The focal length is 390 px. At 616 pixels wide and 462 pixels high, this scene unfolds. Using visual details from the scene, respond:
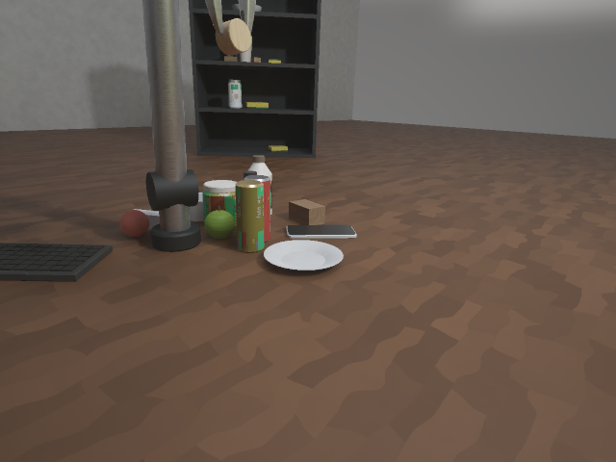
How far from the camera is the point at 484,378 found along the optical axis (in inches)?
17.04

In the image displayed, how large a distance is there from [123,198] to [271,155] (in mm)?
965

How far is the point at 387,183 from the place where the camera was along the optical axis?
1.44 metres

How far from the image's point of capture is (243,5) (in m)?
0.46

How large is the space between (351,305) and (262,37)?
1.86 meters

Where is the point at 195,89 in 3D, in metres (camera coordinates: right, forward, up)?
(-0.528, 1.848, 0.664)

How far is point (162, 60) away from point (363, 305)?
51.1 centimetres

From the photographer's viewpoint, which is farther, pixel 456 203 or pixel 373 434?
pixel 456 203

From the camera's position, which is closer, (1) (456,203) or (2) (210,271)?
(2) (210,271)

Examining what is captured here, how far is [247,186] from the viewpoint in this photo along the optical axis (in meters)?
0.71

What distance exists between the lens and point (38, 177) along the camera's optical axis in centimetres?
134.8

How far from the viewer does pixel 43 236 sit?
81.1cm

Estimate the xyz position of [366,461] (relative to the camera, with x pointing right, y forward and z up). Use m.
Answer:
(0.049, 0.329, -0.193)

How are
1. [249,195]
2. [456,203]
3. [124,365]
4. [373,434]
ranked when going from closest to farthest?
[373,434] < [124,365] < [249,195] < [456,203]

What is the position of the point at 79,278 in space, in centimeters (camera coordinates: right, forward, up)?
(-36.9, 63.3, -7.7)

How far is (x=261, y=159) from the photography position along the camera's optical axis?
96.3 centimetres

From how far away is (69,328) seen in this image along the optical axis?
0.50m

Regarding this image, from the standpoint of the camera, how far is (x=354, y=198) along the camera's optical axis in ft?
3.94

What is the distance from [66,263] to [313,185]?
85.9 cm

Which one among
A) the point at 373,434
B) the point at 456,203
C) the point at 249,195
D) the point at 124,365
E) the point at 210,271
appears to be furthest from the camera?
the point at 456,203

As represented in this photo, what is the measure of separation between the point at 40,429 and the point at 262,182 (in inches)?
20.47

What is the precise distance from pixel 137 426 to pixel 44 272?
38.5 centimetres

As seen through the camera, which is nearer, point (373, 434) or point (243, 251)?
point (373, 434)
